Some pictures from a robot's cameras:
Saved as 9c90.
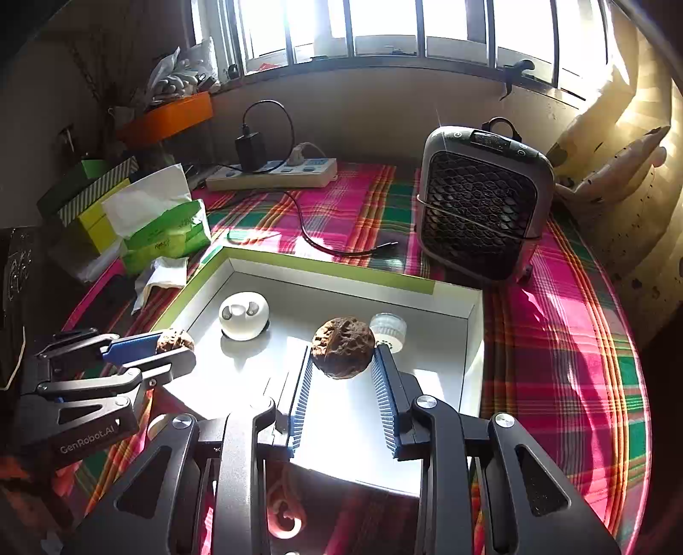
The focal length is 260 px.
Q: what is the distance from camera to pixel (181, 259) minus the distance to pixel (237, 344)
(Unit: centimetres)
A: Pixel (181, 259) is 8.3 cm farther back.
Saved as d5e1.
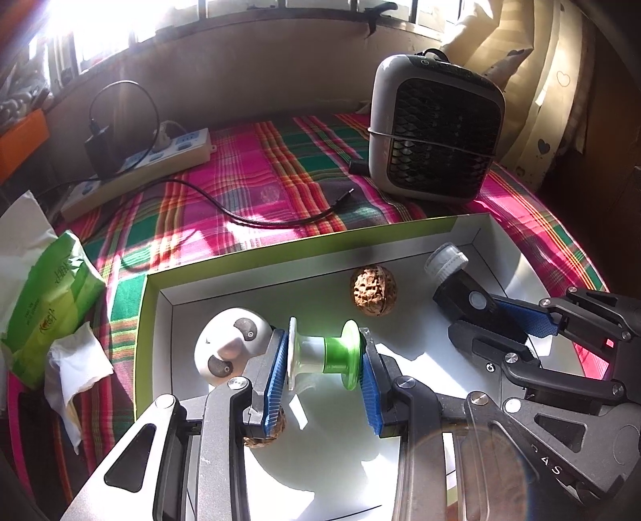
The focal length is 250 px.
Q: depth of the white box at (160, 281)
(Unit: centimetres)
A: Roughly 12.1 cm.
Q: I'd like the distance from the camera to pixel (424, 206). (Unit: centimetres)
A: 20.3 cm from the camera.
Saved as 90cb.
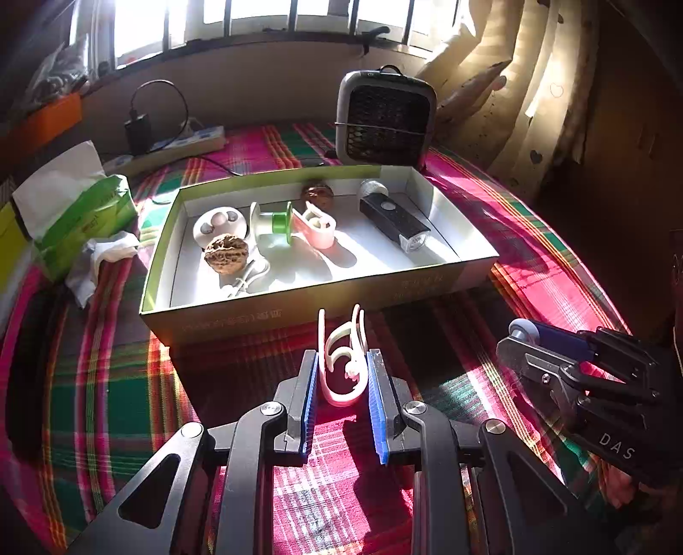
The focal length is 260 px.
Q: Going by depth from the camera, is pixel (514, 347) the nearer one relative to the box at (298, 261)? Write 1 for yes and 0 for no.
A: 1
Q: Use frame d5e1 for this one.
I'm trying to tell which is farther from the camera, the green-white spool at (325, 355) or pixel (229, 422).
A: I'd go with the green-white spool at (325, 355).
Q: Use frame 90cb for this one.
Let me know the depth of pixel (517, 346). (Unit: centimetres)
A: The depth is 12.1 cm.
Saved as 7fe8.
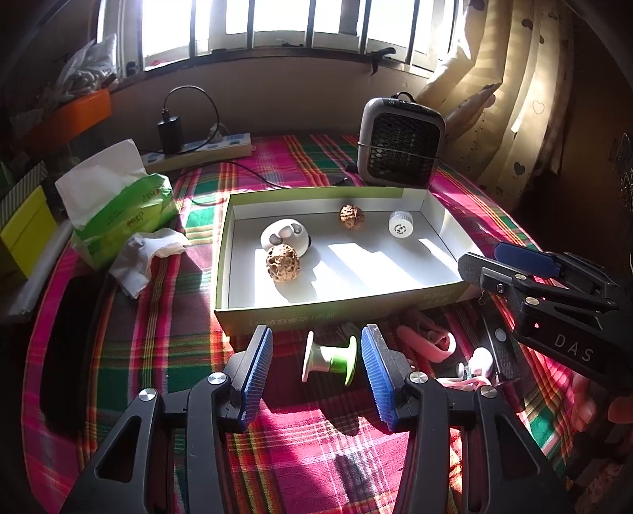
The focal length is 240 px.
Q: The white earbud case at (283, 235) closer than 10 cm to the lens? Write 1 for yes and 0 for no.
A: 0
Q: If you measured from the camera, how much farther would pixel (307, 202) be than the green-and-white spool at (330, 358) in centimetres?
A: Pixel (307, 202) is 12.1 cm farther back.
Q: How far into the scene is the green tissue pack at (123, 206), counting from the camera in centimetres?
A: 20.9 cm, roughly.
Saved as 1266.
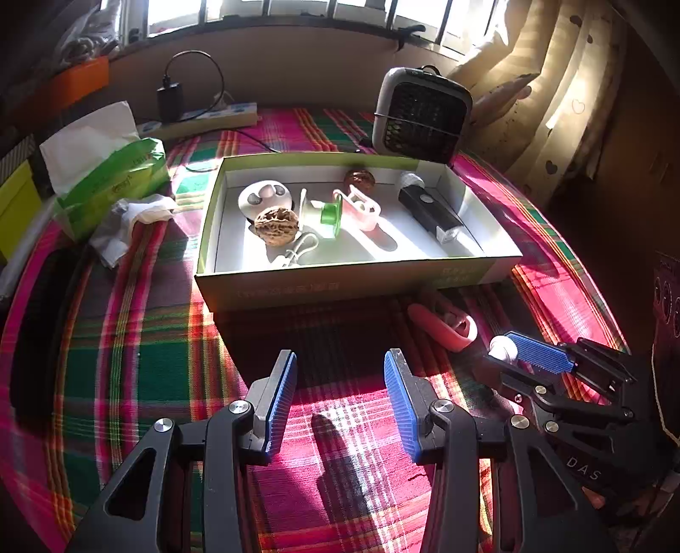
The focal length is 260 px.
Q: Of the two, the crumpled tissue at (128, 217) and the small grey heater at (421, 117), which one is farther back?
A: The small grey heater is the farther one.
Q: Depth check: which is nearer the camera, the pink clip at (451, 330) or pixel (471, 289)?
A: The pink clip at (451, 330) is the nearer one.
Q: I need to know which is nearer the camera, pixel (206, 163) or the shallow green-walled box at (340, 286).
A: Going with the shallow green-walled box at (340, 286).
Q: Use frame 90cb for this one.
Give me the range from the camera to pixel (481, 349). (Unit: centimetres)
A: Maybe 15.9 cm.
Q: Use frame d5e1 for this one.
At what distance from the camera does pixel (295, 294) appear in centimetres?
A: 14.9 cm, roughly.
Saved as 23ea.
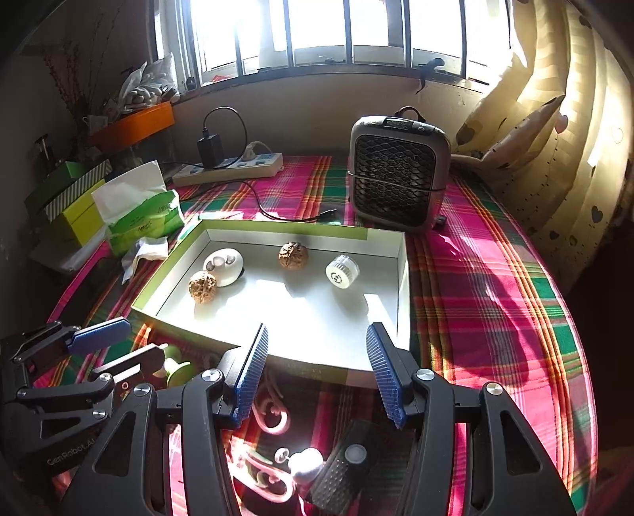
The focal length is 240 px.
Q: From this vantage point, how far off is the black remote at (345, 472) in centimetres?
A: Depth: 10.1 cm.
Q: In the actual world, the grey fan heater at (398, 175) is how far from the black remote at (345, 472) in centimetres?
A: About 26.7 cm apart.
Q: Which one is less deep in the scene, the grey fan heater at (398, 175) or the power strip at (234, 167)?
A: The closer one is the grey fan heater.
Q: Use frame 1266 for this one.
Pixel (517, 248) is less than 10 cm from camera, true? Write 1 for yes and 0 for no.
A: 0
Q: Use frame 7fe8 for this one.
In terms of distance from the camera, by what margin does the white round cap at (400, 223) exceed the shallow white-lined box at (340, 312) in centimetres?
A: Roughly 7.8 cm.
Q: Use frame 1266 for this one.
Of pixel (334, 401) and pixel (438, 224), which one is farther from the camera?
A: Pixel (438, 224) is farther.
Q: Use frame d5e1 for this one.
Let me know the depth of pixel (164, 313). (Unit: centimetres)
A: It's roughly 12.7 cm from the lens.
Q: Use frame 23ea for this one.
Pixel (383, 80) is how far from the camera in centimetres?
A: It's 41.4 cm away.
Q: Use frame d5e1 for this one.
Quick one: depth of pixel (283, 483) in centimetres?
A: Looks like 8.5 cm.
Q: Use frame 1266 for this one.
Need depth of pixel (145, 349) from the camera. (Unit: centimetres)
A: 12.7 cm, roughly.
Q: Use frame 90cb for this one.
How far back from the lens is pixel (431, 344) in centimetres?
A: About 16.0 cm.
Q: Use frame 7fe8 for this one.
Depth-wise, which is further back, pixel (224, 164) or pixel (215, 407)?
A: Pixel (224, 164) is deeper.
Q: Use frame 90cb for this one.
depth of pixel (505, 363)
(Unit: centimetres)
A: About 12.9 cm from the camera.
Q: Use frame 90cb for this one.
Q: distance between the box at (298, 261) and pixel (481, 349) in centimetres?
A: 14.6 cm or so.
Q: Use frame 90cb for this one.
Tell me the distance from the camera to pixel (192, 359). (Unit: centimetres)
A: About 13.6 cm.
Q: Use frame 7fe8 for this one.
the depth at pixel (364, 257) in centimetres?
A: 23.2 cm or so.
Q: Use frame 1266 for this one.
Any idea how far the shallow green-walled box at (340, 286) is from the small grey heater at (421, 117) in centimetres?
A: Best guess: 24.7 cm.
